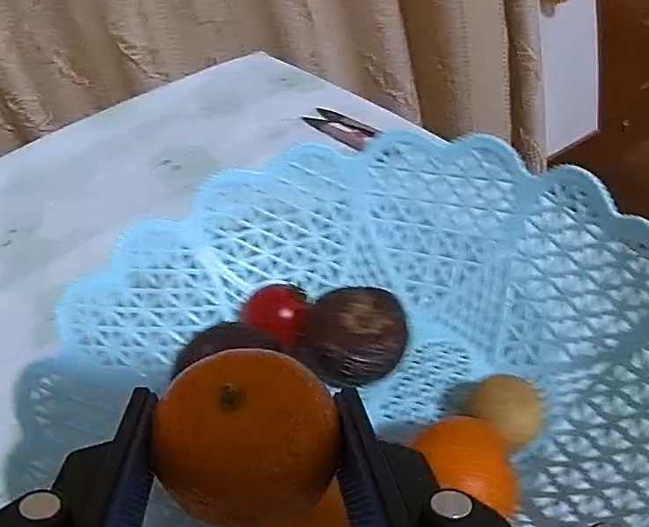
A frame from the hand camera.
Estimate the distance from the camera to pixel x=589, y=86. -> Maybe 1275 millimetres.
Which of pixel x=528, y=147 and pixel x=29, y=96 is the camera farther from? -> Pixel x=528, y=147 sits farther back.
depth check: pixel x=533, y=47 vs pixel x=463, y=265, which is farther -> Farther: pixel x=533, y=47
between pixel x=568, y=63 and pixel x=82, y=315 which is further from camera -> That's pixel x=568, y=63.
Based on this photo, what's the distance between pixel x=528, y=147 and pixel x=568, y=63? -> Roughly 407 millimetres in a straight line.
